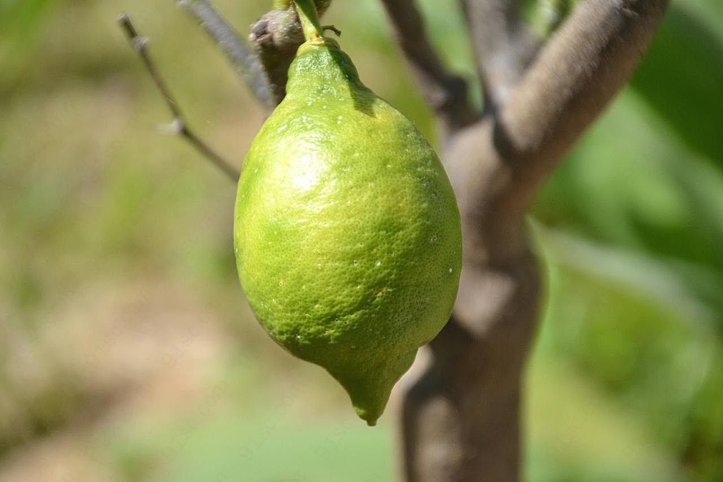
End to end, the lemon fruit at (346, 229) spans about 10.0 centimetres.
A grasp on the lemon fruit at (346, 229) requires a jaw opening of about 5.8 centimetres.
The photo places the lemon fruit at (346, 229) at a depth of 28.9 centimetres.
